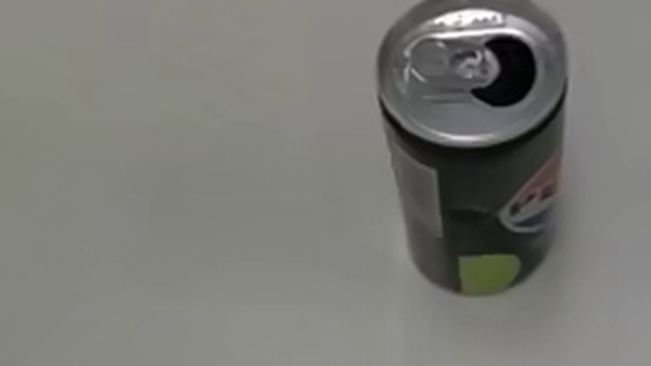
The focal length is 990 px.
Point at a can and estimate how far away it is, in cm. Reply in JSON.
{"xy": [478, 145], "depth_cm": 26.6}
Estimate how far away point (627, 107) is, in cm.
37.1
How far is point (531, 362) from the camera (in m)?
0.343
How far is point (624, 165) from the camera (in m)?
0.362
